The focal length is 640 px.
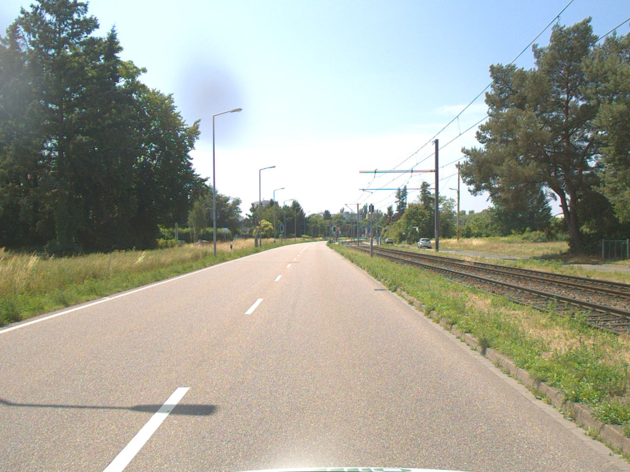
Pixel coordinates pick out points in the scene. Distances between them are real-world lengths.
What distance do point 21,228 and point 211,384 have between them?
5675 cm

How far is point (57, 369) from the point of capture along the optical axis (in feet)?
23.1

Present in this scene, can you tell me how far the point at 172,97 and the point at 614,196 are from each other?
43.8 metres

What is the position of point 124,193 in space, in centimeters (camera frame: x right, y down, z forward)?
(-1789, -379, 6007)

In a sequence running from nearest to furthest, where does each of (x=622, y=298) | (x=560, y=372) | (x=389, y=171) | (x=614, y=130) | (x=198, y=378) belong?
(x=560, y=372)
(x=198, y=378)
(x=622, y=298)
(x=614, y=130)
(x=389, y=171)

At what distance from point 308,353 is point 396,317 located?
382 cm

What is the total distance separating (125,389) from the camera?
618 cm

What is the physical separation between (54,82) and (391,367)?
44.5 metres

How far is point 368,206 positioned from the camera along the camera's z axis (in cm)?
3873

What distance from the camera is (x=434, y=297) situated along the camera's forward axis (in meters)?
13.1

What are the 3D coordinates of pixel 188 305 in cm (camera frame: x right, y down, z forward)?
(-264, 138, 1331)

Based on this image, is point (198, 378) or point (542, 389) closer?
point (542, 389)

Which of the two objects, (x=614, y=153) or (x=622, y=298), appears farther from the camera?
(x=614, y=153)

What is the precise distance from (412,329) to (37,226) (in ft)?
185

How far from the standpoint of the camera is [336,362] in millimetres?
7512

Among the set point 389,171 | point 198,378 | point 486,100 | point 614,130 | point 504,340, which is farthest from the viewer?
point 389,171

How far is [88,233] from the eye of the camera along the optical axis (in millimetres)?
60391

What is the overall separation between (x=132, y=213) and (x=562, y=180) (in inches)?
1500

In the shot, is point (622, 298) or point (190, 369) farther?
point (622, 298)

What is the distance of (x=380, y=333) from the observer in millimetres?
9614

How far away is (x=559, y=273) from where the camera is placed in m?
26.0

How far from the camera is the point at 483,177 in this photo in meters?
45.9

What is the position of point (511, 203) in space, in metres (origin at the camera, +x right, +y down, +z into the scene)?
(13.43, -2.13, 43.22)
